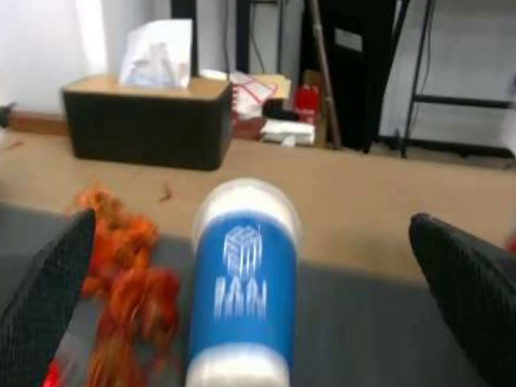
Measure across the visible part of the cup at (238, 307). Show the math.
True size ~ 7.1 cm
Opposite edges: (191, 305), (294, 311)
Size in the image = sqrt((294 - 191)**2 + (311 - 305)**2) = 103 px
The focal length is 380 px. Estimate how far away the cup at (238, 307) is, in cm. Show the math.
Distance from the camera = focal length * true size / size in the image = 380 * 7.1 / 103 = 26.2 cm
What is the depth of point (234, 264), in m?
0.259
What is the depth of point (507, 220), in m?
0.434
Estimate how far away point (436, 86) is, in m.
2.484
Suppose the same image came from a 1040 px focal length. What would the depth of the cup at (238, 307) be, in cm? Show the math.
Distance from the camera = focal length * true size / size in the image = 1040 * 7.1 / 103 = 71.7 cm
